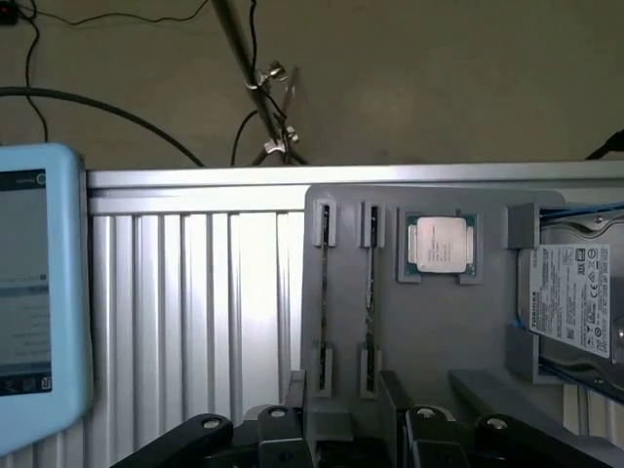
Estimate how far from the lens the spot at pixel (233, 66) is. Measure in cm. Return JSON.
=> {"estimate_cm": 118.4}
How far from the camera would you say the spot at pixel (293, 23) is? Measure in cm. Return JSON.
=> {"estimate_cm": 119.9}
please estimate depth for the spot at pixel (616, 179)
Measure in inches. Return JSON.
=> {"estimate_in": 12.3}
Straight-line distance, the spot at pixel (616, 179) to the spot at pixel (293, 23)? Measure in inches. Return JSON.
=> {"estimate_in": 44.4}
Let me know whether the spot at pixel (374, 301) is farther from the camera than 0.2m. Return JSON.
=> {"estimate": true}
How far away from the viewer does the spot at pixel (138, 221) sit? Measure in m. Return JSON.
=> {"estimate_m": 0.317}
